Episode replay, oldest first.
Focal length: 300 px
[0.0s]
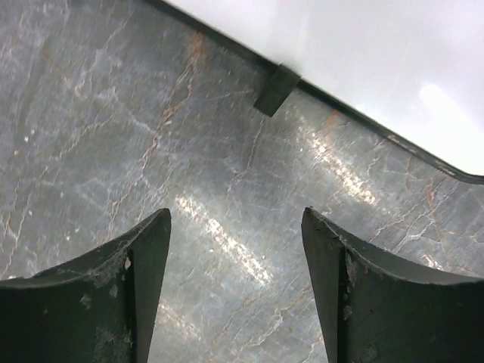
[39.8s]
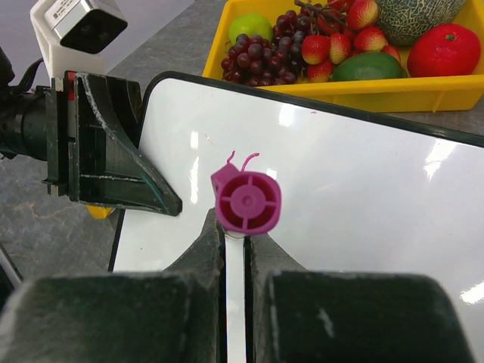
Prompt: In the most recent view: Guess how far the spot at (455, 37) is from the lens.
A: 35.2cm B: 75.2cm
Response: A

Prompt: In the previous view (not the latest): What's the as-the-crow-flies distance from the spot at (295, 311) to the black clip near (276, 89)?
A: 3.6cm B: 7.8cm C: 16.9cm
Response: C

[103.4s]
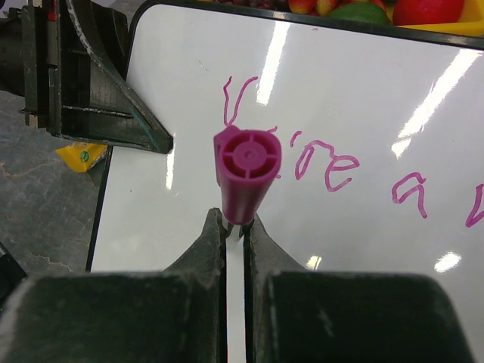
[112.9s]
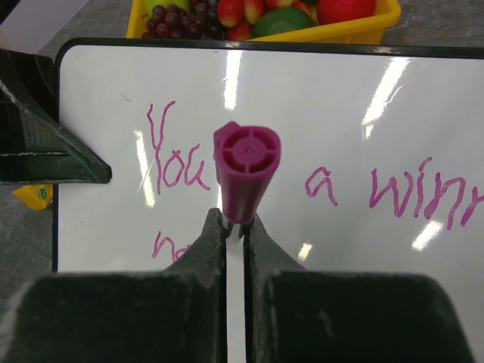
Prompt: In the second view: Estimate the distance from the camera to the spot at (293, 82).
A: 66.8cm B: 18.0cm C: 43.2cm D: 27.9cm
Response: C

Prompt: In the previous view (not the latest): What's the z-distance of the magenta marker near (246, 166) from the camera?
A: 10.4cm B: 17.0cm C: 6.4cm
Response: C

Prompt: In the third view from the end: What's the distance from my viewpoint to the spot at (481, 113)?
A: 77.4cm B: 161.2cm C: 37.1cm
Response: C

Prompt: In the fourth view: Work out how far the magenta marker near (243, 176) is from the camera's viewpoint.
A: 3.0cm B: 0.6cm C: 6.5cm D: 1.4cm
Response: C

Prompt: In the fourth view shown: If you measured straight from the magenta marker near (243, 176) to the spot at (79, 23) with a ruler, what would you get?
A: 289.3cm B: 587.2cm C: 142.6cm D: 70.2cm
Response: D

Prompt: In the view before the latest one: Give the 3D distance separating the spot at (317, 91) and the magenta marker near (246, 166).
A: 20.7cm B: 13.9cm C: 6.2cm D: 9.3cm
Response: B

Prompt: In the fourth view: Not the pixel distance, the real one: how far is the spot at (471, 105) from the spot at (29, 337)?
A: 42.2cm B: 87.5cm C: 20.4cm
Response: C

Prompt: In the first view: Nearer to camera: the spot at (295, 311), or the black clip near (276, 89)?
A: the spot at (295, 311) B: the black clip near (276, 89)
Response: B

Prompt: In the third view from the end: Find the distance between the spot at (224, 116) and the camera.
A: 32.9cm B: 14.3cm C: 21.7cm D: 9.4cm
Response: C

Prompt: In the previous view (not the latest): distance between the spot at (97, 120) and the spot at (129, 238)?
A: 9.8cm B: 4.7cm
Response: A

